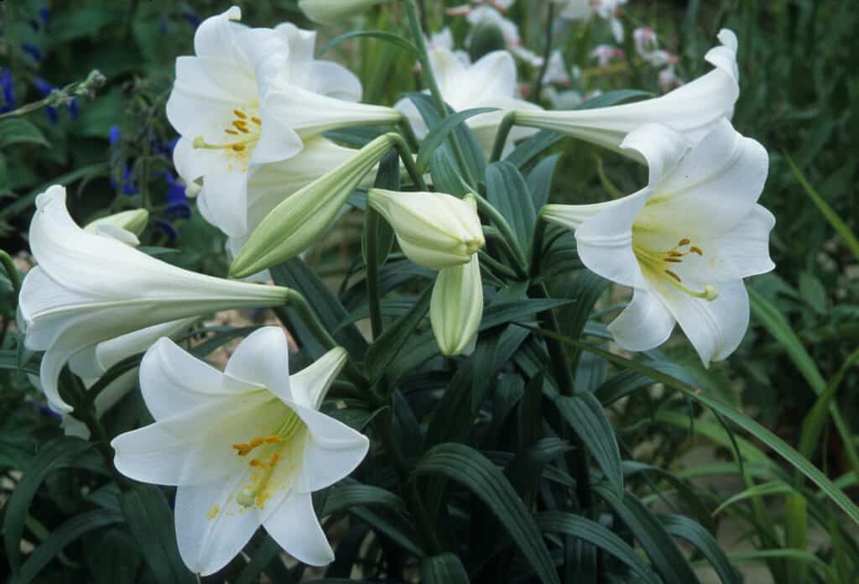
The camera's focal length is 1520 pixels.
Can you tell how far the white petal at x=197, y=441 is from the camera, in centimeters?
84 centimeters
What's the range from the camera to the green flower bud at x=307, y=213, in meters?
0.81 meters
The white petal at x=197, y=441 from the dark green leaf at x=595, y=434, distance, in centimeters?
23 centimeters
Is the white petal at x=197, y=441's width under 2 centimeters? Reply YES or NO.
NO
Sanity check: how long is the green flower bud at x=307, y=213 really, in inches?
5 inches
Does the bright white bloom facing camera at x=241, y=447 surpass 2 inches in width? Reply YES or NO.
YES
